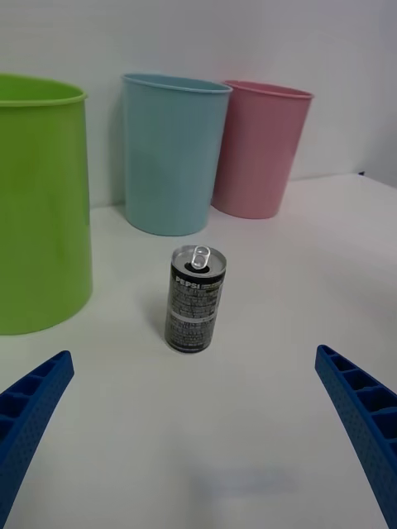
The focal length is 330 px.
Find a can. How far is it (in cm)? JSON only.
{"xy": [196, 299], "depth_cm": 29.9}
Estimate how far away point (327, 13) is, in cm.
64.1
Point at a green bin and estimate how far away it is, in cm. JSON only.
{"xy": [37, 202], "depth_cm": 26.8}
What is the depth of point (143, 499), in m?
0.226
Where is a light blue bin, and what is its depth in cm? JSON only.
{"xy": [173, 153], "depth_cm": 46.3}
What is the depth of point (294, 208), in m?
0.702
